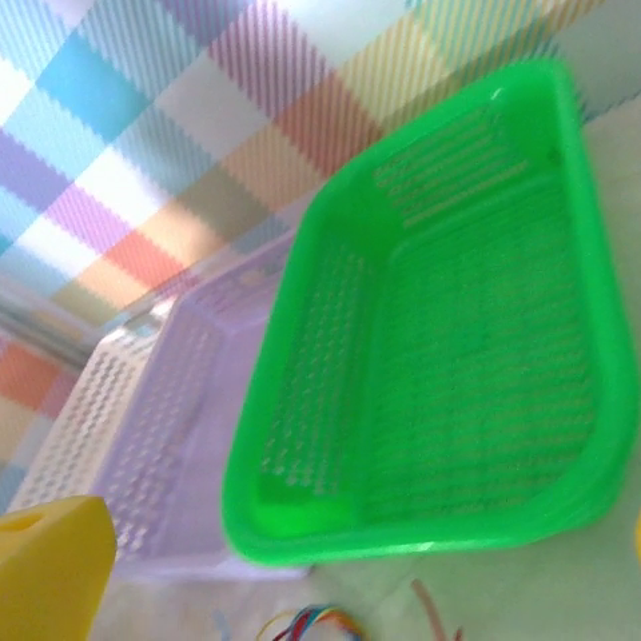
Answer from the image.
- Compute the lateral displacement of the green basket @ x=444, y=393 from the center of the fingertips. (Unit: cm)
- right: 5.6 cm
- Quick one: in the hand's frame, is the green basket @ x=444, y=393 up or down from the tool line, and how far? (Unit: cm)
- down: 14.9 cm
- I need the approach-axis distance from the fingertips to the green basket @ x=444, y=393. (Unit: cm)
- about 26.3 cm
